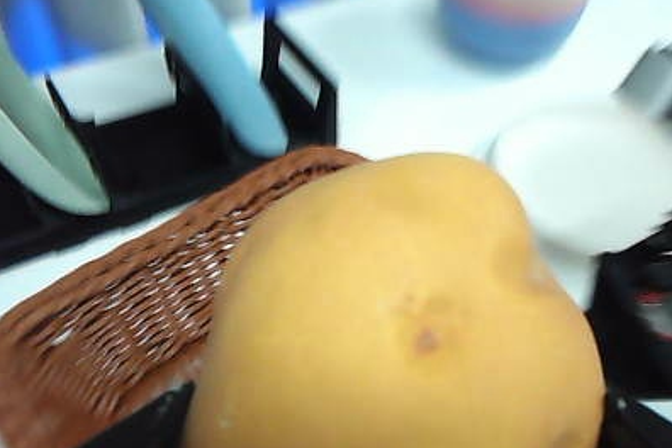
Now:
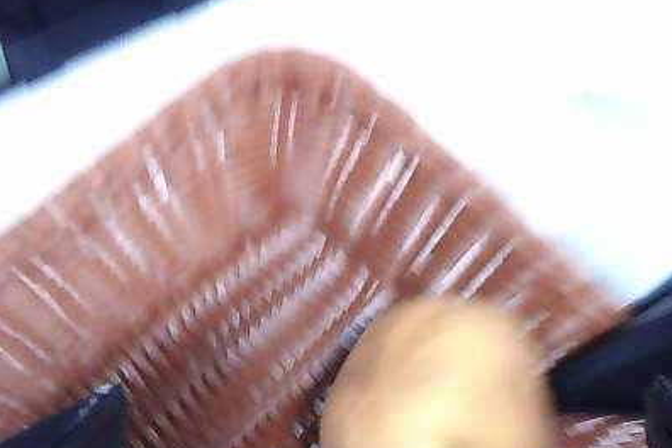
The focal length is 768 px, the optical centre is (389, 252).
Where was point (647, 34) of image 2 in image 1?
[597, 212]
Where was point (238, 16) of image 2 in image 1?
hidden
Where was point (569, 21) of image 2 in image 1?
[537, 199]
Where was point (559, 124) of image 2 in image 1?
hidden
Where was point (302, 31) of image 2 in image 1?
hidden
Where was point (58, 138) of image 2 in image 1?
hidden
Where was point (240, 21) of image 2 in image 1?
hidden
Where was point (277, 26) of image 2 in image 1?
hidden
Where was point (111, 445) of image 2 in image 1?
on the gripper
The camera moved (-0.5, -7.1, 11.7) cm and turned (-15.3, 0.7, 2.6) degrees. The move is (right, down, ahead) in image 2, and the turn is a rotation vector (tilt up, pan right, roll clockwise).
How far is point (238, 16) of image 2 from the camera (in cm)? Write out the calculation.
Same point in image 1: hidden, so can't triangulate
Depth by eye ≈ 50.8 cm
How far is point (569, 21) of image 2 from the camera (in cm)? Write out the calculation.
Same point in image 1: (537, 199)
Lens distortion: small
Corrected for the turn = (537, 199) rotated by (15.3, -0.7, -2.6) degrees = (528, -23)
Parallax in y = -23 − 21 = -44 px
Pixels from centre = -23 − 252 = -275 px
Depth = (focal length × move down − pixels from centre × move ahead) ÷ parallax = (768 × (-7.1) − (-275) × 11.7) ÷ (-44) = (-5452.8 − (-3217.5)) ÷ (-44) = -2235.3 ÷ (-44) = 50.8 cm
